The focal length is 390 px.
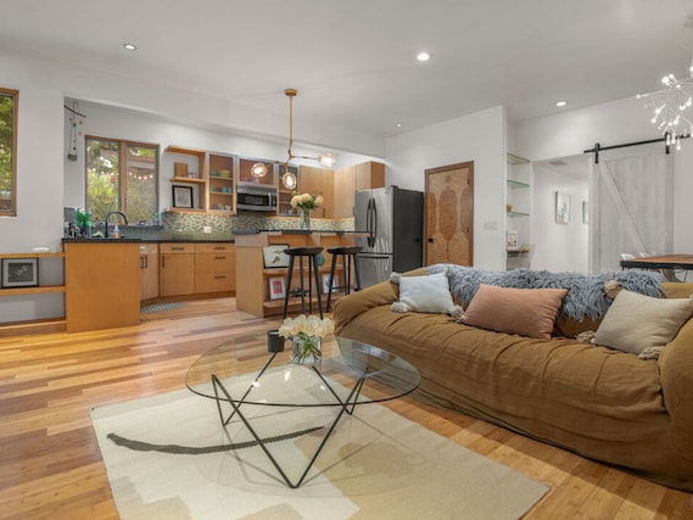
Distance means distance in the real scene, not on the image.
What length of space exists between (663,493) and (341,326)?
1923 mm

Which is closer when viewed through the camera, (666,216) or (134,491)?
(134,491)

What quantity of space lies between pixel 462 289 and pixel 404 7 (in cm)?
223

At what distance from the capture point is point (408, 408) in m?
2.15

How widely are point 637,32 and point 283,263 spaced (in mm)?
4157

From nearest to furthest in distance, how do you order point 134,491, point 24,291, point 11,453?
point 134,491 → point 11,453 → point 24,291

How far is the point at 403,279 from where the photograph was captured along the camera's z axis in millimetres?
2948

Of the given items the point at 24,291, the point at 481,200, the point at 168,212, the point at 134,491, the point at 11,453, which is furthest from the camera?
the point at 168,212

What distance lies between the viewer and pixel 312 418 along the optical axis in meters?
2.01

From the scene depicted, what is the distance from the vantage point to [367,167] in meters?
6.76

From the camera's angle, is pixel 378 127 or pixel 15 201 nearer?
pixel 15 201

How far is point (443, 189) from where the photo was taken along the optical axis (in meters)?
5.82

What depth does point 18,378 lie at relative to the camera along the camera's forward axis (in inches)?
105

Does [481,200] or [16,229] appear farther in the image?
[481,200]

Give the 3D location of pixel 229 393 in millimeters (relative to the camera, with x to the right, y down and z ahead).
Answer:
(-473, 545, 1598)

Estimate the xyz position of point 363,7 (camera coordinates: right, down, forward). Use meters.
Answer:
(0.14, -1.97, 3.03)

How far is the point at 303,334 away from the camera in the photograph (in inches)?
70.3

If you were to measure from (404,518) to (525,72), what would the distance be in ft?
14.3

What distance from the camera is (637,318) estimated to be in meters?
1.80

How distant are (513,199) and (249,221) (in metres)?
4.51

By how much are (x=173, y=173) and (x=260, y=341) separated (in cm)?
529

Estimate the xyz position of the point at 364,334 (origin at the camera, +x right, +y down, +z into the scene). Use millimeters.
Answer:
(126, 502, 2616)

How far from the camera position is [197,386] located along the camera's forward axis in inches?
63.8
